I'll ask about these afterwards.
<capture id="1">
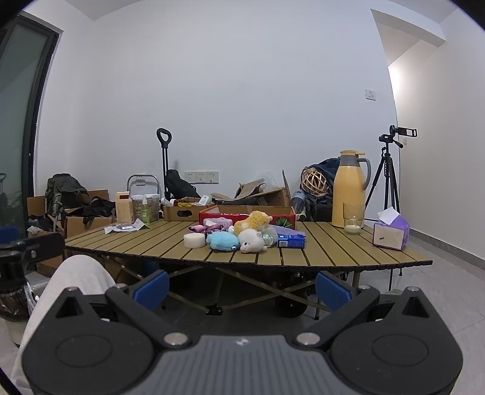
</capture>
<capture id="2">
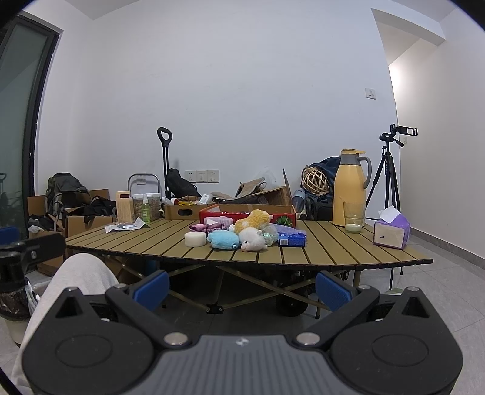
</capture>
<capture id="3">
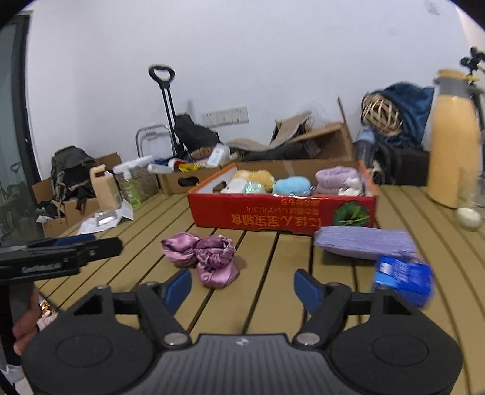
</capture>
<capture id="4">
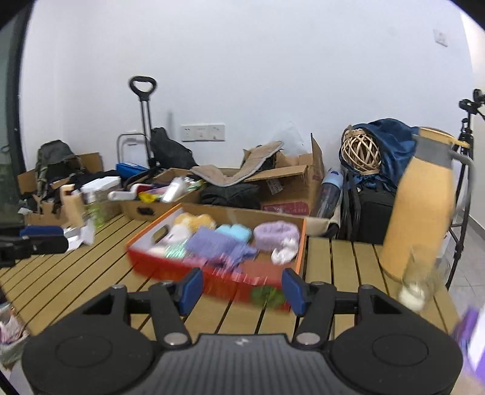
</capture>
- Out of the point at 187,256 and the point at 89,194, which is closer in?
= point at 187,256
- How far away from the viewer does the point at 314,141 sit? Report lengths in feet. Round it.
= 2
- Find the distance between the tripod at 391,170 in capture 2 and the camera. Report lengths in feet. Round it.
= 4
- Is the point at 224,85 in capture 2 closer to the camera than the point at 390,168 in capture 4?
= nope
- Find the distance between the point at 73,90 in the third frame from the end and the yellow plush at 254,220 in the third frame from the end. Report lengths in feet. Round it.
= 8
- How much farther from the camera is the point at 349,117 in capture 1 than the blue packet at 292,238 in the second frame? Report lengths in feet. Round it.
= 3
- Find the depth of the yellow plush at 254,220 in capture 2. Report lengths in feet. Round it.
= 2
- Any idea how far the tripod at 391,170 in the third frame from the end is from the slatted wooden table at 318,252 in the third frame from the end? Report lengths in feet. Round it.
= 3
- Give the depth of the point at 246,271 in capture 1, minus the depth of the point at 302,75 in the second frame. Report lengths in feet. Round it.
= -3
